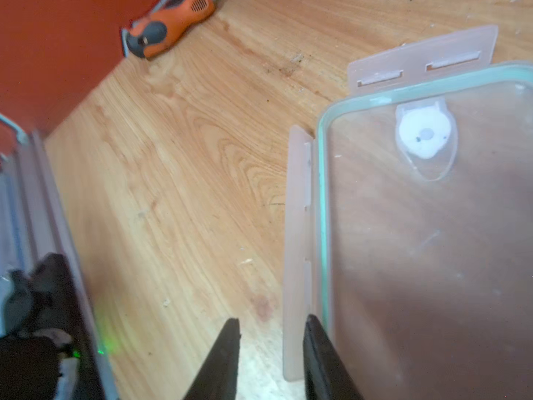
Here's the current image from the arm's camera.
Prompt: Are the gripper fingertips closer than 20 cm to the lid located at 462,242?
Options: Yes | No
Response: Yes

